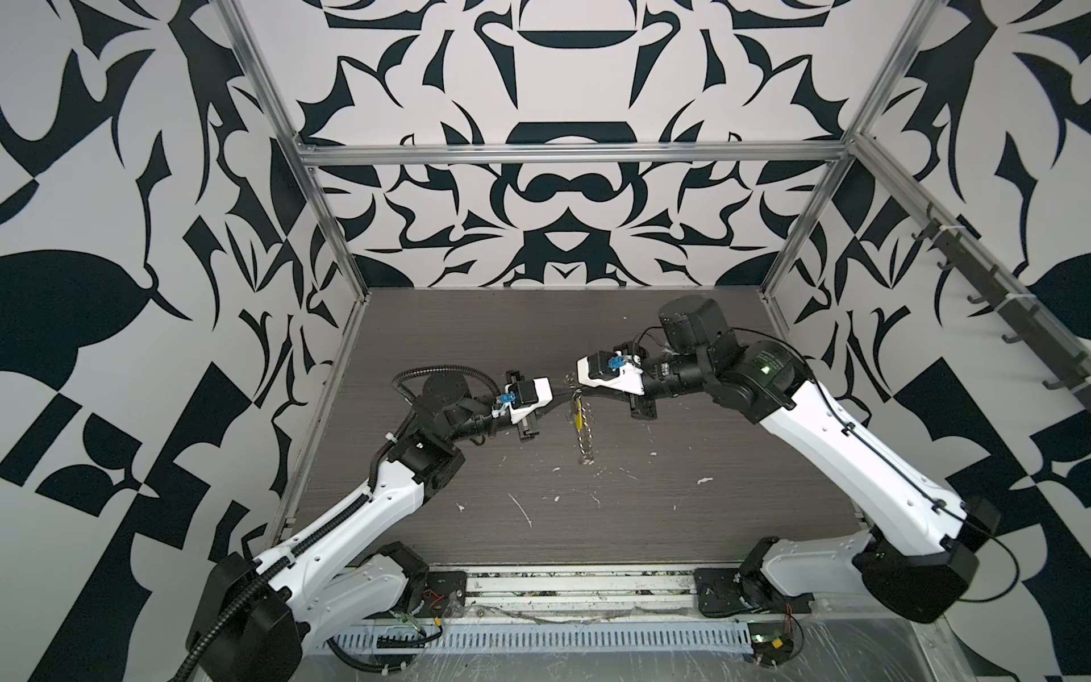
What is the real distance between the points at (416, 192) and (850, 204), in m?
1.020
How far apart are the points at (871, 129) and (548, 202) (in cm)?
69.9
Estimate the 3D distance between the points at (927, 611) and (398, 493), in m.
0.562
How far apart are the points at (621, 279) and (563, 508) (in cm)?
67.5
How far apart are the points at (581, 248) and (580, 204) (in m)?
0.134
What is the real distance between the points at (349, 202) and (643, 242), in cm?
75.5
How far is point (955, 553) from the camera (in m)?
0.381
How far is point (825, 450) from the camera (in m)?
0.439
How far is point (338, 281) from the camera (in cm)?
117.3
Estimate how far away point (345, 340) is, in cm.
117.8
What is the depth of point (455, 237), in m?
1.136
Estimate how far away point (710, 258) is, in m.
1.197
